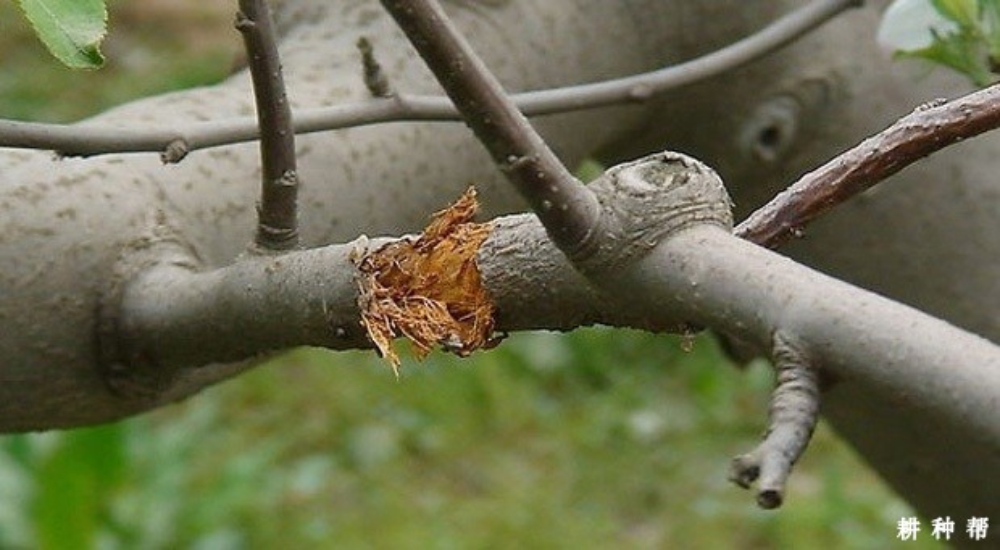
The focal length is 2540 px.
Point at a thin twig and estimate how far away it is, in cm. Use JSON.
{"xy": [783, 425], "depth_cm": 61.8}
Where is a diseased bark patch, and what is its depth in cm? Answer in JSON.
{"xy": [429, 287], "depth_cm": 72.4}
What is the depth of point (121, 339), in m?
0.829
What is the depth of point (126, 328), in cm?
82.7
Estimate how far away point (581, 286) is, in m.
0.686
